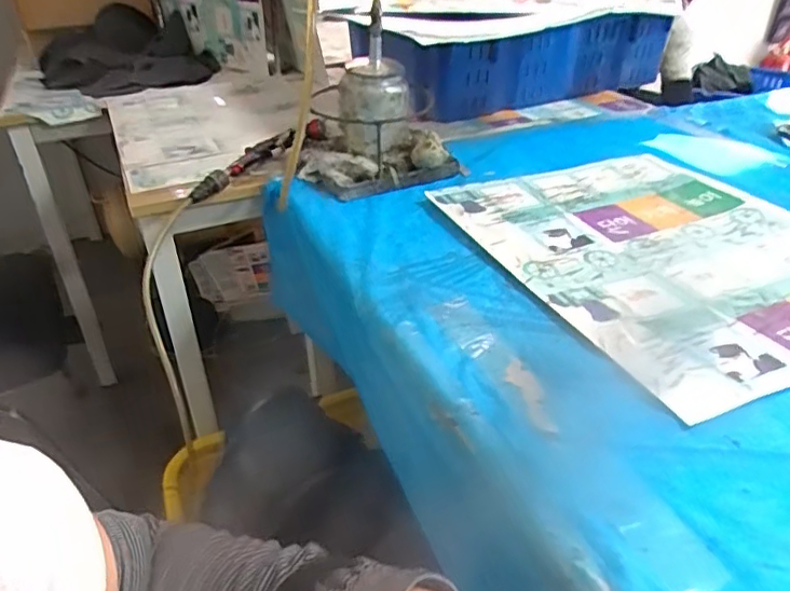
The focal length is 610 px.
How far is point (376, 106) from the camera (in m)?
0.860
